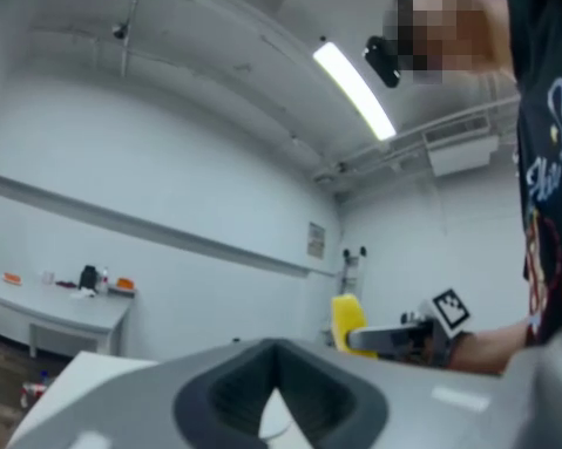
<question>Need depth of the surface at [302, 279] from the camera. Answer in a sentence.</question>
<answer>It's about 2.69 m away.</answer>
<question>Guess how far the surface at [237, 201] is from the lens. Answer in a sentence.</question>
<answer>I'd estimate 2.16 m.</answer>
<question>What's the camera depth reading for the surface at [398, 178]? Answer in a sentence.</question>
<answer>It's about 2.81 m away.</answer>
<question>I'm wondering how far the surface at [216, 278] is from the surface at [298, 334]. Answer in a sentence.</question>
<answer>The distance is about 1.64 m.</answer>
